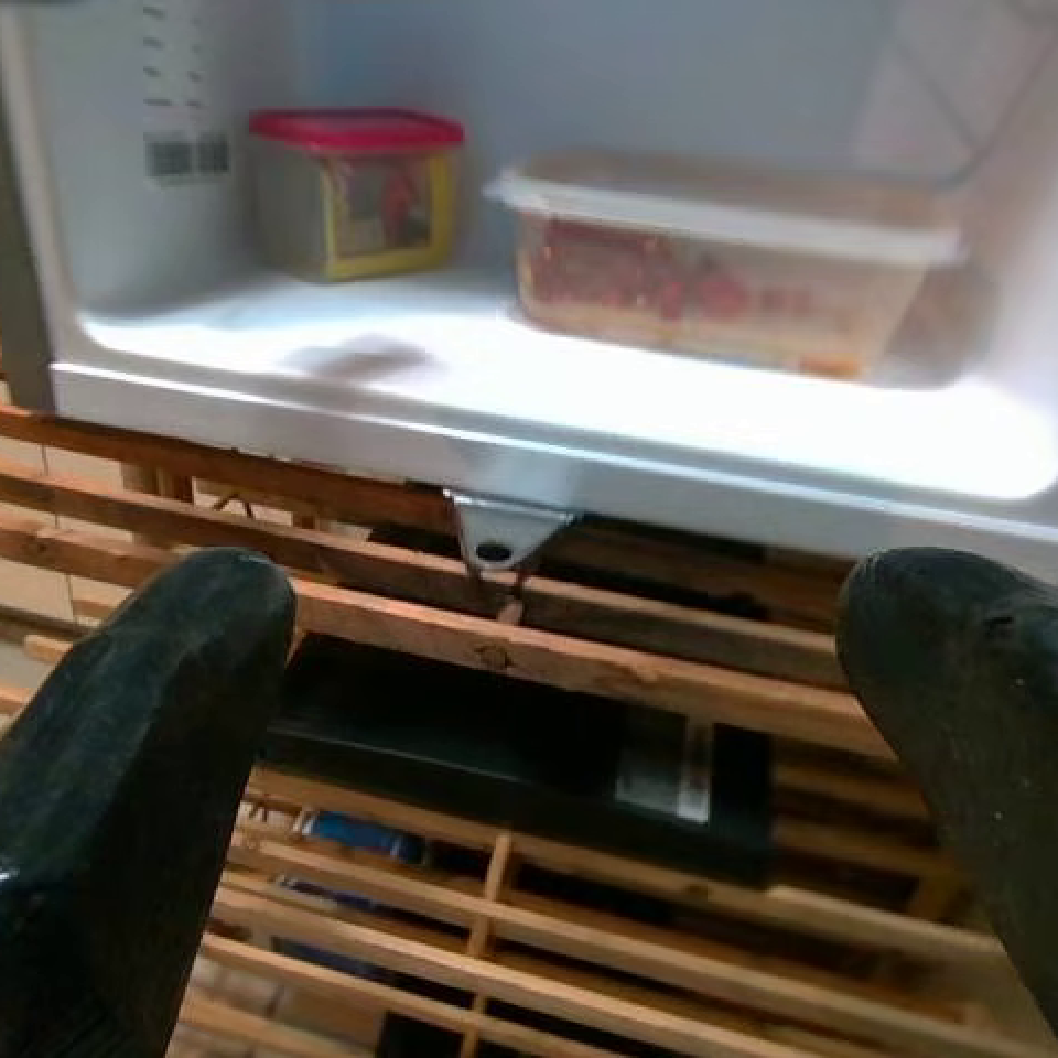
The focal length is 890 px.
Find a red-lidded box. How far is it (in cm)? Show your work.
Location: (353, 186)
Edges: (254, 195), (461, 195)
Apparent size = 461 - 254 = 207 px
True size: about 9.9 cm
Distance = focal length * true size / apparent size = 890 * 9.9 / 207 = 42.6 cm
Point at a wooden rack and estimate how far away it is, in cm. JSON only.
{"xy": [455, 640], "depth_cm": 27.3}
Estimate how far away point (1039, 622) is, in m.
0.072
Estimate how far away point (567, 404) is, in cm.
32.6
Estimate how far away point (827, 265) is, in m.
0.337
